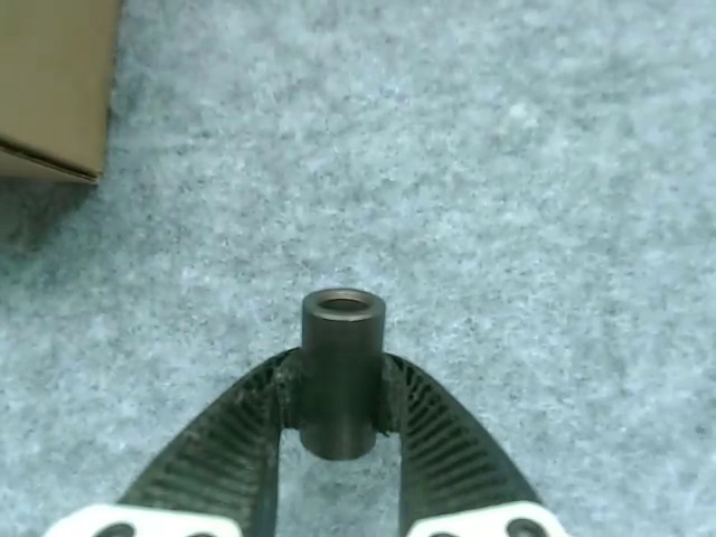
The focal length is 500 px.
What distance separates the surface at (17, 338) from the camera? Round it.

16 cm.

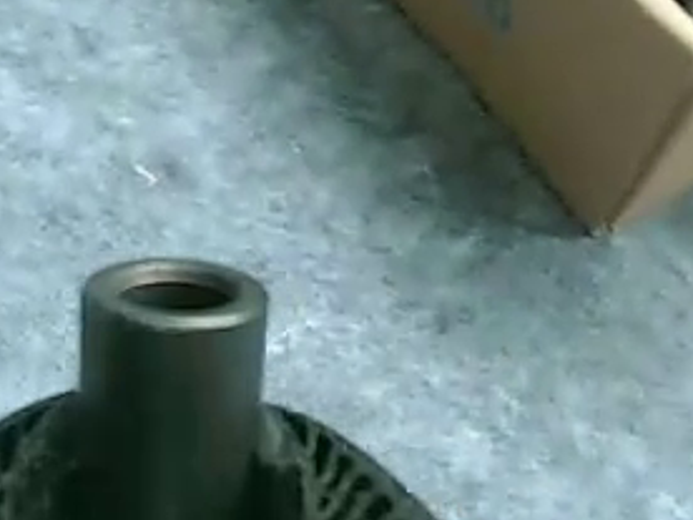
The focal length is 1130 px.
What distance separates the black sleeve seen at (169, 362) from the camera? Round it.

11 cm.

